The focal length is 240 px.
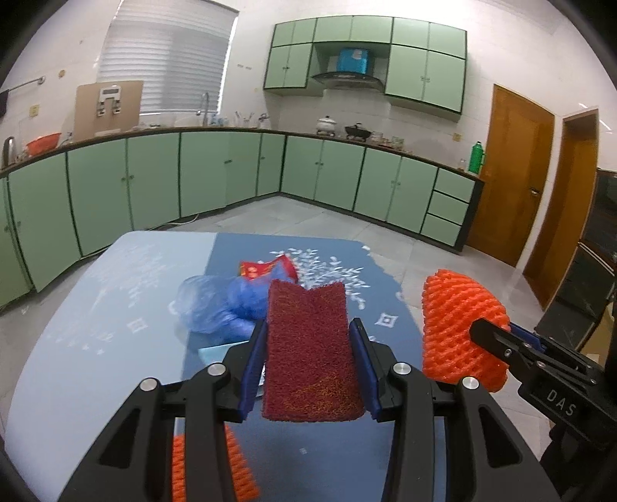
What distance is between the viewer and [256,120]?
249.6cm

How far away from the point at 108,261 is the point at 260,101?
2906 mm

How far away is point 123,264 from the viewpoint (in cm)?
33.8

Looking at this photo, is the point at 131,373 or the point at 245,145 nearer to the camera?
the point at 131,373

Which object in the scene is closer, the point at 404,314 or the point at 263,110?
the point at 404,314

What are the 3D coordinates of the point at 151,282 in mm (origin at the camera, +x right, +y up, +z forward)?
(-251, -31, 316)

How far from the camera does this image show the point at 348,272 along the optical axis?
429mm

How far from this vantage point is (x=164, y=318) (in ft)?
0.860

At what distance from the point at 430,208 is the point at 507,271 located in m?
1.165

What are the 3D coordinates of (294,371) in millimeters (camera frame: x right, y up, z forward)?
(-6, -46, 94)

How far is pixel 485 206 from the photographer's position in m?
2.052

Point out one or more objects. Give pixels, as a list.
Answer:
- table (77, 328)

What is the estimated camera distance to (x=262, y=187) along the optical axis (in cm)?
240.9

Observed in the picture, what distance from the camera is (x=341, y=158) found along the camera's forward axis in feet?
7.239

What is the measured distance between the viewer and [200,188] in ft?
5.652

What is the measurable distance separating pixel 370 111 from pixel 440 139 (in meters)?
0.870

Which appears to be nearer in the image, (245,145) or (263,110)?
(245,145)

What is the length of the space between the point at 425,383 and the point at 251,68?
313.6 cm
